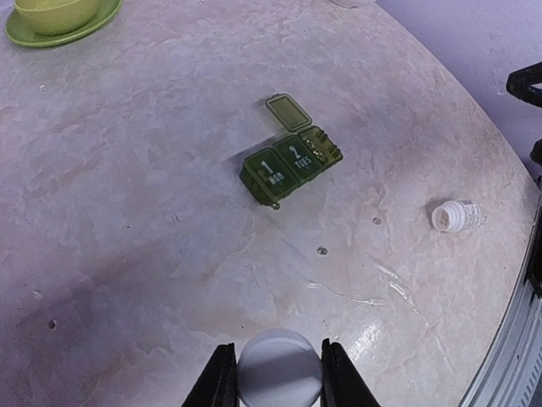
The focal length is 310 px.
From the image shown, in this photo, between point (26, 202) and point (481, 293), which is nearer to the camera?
point (26, 202)

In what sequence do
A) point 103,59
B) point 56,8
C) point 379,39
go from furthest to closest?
point 379,39 > point 103,59 > point 56,8

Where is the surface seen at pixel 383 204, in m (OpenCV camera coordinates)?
(0.109, 0.001, 0.285)

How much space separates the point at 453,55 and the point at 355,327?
1.960ft

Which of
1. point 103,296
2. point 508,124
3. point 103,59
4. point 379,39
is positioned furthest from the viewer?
point 508,124

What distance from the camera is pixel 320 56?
357 mm

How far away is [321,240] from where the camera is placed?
0.816ft

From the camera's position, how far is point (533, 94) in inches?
5.38

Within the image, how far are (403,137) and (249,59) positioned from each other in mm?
199

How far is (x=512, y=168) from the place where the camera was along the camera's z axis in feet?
1.37

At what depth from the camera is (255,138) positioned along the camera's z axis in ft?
0.89

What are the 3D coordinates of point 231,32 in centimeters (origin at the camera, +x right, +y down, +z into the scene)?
(-4.7, -20.3, 33.0)

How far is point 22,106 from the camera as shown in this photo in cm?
21.4

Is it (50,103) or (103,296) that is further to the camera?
(50,103)

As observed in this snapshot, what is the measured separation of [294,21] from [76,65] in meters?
0.29

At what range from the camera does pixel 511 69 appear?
0.44m

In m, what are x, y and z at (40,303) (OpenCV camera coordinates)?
(-0.158, 0.068, 0.164)

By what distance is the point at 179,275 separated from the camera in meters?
0.20

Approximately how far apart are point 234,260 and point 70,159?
15.5cm

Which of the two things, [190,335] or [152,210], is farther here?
[152,210]

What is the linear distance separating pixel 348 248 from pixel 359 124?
0.476ft

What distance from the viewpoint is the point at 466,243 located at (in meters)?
0.30

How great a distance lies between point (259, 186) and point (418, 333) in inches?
7.50
